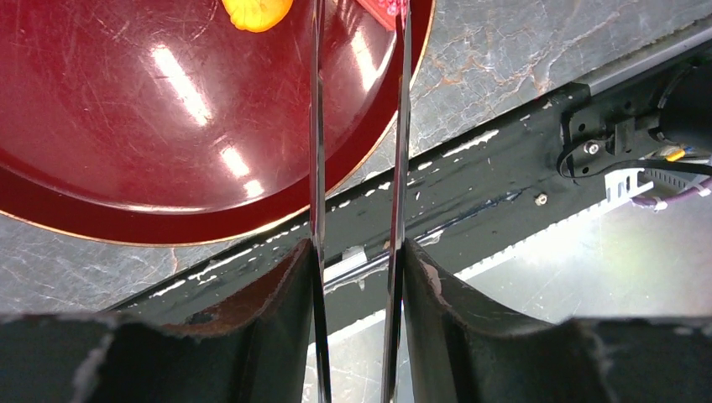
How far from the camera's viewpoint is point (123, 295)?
0.270m

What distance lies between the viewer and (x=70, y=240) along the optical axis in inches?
9.53

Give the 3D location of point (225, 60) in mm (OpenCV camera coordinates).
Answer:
(-79, -83, 210)

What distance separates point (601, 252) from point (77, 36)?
44.8cm

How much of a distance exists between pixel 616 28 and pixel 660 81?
5.8cm

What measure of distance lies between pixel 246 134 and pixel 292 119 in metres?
0.031

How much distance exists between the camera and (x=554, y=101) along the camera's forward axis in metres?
0.275

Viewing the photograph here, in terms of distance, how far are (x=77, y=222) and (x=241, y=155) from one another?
4.09 inches

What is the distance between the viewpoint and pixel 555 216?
12.66 inches

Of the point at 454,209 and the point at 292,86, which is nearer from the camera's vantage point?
the point at 292,86

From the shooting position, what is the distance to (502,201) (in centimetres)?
30.1

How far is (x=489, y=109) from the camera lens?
266 mm

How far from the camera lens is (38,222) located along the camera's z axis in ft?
0.673

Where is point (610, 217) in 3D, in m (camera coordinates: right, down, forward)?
(0.236, 0.014, 0.341)

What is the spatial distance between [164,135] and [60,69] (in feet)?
0.195

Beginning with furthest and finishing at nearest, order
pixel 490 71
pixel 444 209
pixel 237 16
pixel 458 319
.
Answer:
pixel 444 209 → pixel 490 71 → pixel 237 16 → pixel 458 319

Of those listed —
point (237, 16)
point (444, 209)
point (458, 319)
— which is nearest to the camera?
point (458, 319)

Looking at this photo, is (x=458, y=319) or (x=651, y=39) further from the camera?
(x=651, y=39)

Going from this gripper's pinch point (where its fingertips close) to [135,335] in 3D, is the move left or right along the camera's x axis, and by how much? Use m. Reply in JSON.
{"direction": "left", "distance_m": 0.020}

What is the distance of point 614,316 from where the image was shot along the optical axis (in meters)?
0.413

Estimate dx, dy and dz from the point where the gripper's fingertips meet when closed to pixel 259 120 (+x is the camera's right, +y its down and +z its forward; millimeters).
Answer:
(-63, -71, 80)

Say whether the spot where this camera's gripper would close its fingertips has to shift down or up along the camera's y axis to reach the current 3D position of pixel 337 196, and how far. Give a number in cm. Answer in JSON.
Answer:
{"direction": "up", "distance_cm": 2.3}

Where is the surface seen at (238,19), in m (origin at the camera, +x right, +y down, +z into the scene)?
(-0.065, -0.096, 0.189)

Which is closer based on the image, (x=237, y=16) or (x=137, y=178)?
(x=237, y=16)

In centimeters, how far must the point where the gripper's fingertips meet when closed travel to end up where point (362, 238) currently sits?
14.3

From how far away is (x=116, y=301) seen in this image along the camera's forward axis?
0.886 ft

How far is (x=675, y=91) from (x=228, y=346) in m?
0.349
